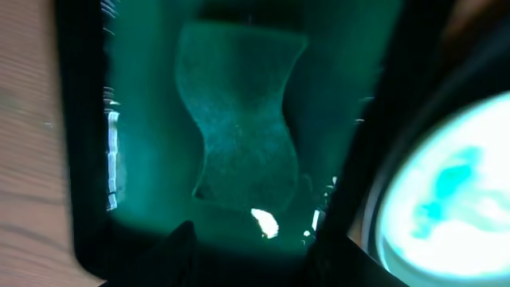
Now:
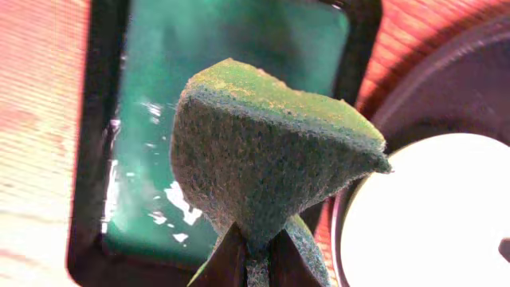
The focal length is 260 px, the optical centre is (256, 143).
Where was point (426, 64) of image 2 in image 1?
out of view
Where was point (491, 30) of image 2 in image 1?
out of view
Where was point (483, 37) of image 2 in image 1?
out of view
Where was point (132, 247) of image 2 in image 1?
[142, 231]
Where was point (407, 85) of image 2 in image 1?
[494, 43]
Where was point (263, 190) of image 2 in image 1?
moved
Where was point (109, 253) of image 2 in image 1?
[119, 237]
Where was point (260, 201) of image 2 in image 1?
moved
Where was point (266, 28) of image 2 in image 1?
out of view
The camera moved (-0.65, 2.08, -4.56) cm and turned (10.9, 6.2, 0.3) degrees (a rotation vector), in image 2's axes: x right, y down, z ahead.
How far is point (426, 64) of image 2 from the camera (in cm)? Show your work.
In image 1: out of view, so can't triangulate
Depth ≈ 21.7 cm
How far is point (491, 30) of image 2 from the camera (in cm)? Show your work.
In image 1: out of view, so can't triangulate
Depth ≈ 21.6 cm
